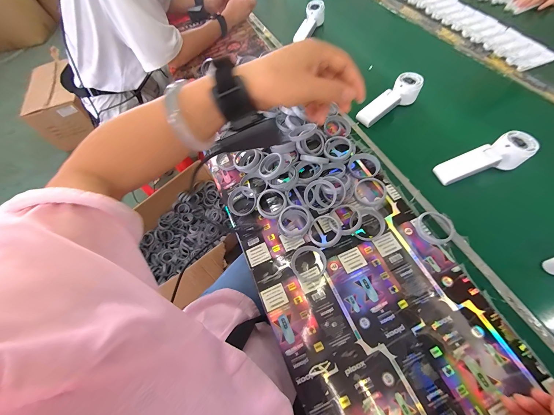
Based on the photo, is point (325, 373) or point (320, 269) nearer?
point (325, 373)

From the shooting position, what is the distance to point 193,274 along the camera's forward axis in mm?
859

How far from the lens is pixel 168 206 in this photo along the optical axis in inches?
46.49

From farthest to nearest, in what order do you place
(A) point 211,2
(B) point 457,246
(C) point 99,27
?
(A) point 211,2 > (C) point 99,27 > (B) point 457,246

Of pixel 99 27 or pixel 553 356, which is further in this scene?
pixel 99 27

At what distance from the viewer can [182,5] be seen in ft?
3.139

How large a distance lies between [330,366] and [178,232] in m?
1.035

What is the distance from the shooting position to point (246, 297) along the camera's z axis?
0.512 metres

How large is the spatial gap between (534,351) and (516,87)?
103.8 centimetres

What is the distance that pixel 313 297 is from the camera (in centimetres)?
39.1

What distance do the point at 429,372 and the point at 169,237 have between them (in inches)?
44.99

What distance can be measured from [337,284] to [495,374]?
231 millimetres

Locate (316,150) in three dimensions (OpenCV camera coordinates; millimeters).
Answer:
(84, -122, 514)

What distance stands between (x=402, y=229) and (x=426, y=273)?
0.264 ft

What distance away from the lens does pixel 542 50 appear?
0.608 meters

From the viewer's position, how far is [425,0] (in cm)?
76.5

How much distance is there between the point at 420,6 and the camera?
2.491ft

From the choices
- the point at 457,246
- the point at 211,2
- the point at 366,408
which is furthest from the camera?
the point at 211,2

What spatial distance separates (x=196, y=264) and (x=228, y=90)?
768mm

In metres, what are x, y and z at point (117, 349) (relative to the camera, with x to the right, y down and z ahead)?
(-0.090, 0.080, 0.134)

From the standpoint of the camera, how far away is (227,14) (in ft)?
2.516

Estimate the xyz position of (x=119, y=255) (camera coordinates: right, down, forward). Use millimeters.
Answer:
(-140, 43, 212)

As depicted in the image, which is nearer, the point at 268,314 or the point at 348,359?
the point at 348,359
